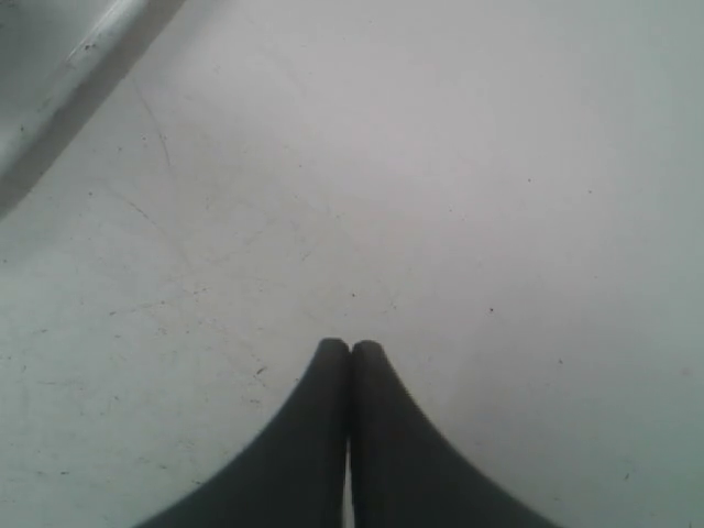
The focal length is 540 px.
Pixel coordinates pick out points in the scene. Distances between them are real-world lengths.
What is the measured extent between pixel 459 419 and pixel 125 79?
0.657ft

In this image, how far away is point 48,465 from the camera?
0.595ft

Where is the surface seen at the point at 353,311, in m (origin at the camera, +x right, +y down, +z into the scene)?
(0.001, 0.029, 0.219)

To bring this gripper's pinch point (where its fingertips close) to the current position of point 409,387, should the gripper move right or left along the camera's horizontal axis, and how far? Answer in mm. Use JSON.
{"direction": "right", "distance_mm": 24}

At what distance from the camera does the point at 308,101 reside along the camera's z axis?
0.252 metres

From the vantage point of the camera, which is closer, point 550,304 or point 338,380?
point 338,380

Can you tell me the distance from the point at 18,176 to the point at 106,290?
0.059m

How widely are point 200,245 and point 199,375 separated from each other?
0.167 feet

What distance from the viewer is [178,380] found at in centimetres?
19.8

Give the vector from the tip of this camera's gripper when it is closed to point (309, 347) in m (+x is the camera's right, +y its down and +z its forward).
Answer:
(-0.015, 0.010, 0.090)

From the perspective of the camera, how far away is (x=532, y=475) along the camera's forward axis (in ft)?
0.680

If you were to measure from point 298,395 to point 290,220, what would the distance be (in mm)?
142

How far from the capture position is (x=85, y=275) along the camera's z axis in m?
0.206

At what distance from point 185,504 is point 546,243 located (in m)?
0.216

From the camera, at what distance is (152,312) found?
205mm

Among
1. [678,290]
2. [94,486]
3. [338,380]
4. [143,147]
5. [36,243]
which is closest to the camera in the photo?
[338,380]

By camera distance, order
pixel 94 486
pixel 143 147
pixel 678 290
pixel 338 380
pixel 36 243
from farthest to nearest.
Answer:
pixel 678 290 > pixel 143 147 > pixel 36 243 > pixel 94 486 > pixel 338 380

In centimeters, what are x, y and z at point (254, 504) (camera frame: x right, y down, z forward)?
(-1.1, 3.0, 6.1)

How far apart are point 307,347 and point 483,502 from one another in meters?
0.150

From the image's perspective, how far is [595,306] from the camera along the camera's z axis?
23.9 cm

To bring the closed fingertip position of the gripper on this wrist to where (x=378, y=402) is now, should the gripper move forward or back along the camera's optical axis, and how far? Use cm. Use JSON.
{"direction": "back", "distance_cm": 3.0}

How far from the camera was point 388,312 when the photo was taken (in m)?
0.221

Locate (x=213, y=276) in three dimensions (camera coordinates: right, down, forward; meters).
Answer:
(-0.054, 0.014, 0.214)

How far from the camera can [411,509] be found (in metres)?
0.062

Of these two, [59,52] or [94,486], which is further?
[59,52]

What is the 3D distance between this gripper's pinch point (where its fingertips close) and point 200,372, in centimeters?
9.8
